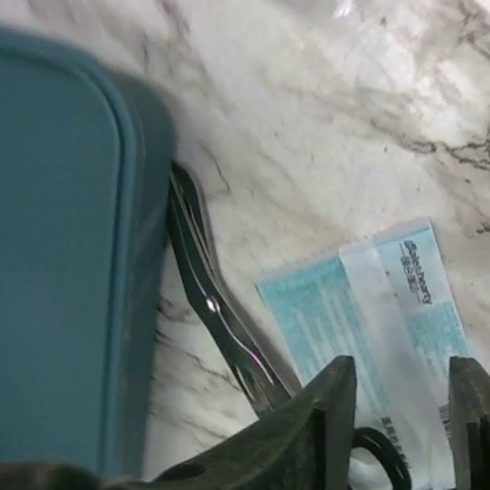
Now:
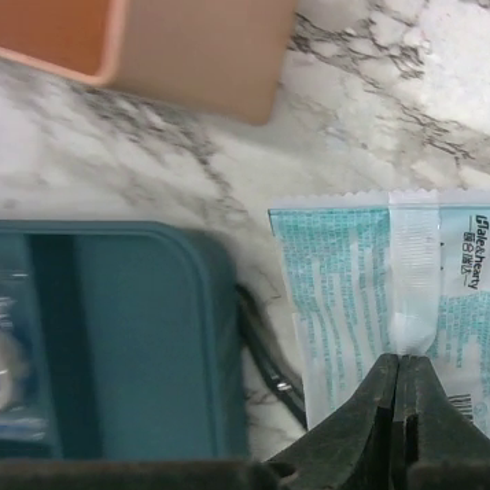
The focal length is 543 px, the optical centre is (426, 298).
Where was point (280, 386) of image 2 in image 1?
[207, 304]
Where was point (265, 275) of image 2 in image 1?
[214, 159]
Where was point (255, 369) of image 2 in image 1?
[178, 278]
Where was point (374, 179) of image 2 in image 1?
[385, 68]
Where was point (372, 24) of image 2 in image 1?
out of view
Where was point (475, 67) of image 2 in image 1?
out of view
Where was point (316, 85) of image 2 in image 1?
out of view
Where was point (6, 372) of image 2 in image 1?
out of view
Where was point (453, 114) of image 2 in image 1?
out of view
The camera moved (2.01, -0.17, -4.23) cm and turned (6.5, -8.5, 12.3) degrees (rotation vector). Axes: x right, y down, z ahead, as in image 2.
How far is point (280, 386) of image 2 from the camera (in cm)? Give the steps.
Same point in image 1: (207, 304)
Lens distortion: small
With the camera's turn undone = (207, 304) rotated by (-6.5, 8.5, -12.3) degrees = (306, 401)
Parallax in x = 306 − 280 = 26 px
Pixels from centre = 306 − 426 = -120 px
Depth = (focal length × move right − pixels from centre × move ahead) / parallax = (543 × 2.01 − (-120) × (-4.23)) / 26 = (1091.43 − 507.6) / 26 = 583.83 / 26 = 22.5 cm
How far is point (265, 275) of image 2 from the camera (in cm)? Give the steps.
Same point in image 1: (214, 159)
Lens distortion: small
With the camera's turn undone = (214, 159) rotated by (-6.5, 8.5, -12.3) degrees = (288, 264)
Parallax in x = 288 − 265 = 23 px
Pixels from centre = 288 − 426 = -138 px
Depth = (focal length × move right − pixels from centre × move ahead) / parallax = (543 × 2.01 − (-138) × (-4.23)) / 23 = (1091.43 − 583.74) / 23 = 507.69 / 23 = 22.1 cm
